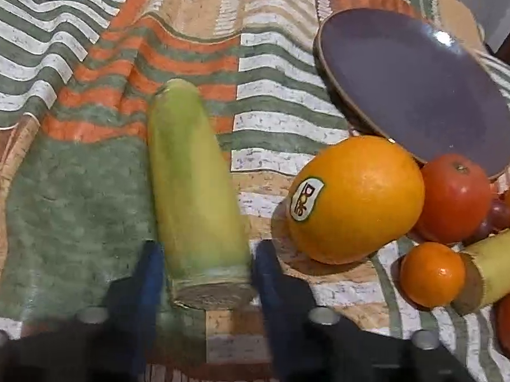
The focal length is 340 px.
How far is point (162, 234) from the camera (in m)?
0.132
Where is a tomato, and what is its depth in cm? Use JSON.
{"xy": [456, 198], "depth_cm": 14.0}
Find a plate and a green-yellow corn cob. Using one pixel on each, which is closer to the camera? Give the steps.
Plate: at (417, 83), depth ≈ 24.8 cm
Green-yellow corn cob: at (193, 184), depth ≈ 13.6 cm
Comparison: 13.6 < 24.8
Closer to the camera: green-yellow corn cob
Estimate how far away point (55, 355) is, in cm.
6.3
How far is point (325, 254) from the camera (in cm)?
13.1
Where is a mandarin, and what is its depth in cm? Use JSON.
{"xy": [432, 274], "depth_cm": 12.6}
